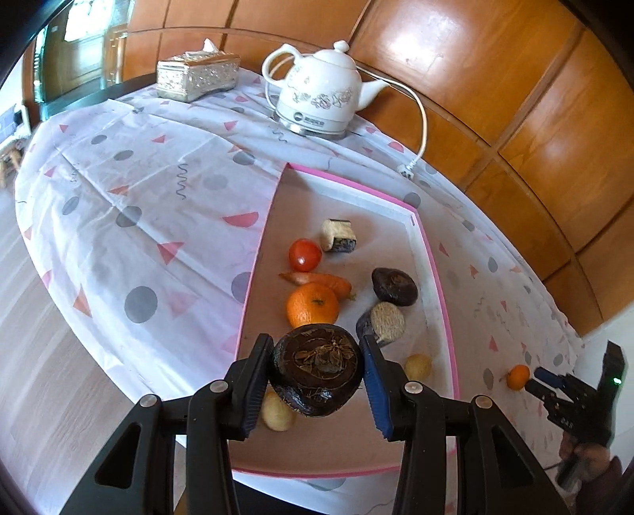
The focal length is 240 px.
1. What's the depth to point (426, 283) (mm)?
Looks like 261 mm.
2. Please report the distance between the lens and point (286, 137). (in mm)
I'd estimate 350 mm.
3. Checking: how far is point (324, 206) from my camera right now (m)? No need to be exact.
That's 0.29 m.
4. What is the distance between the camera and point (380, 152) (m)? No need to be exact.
It's about 0.46 m away.
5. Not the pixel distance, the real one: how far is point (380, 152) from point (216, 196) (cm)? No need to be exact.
About 37 cm, straight-line.
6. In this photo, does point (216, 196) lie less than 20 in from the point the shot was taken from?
Yes.
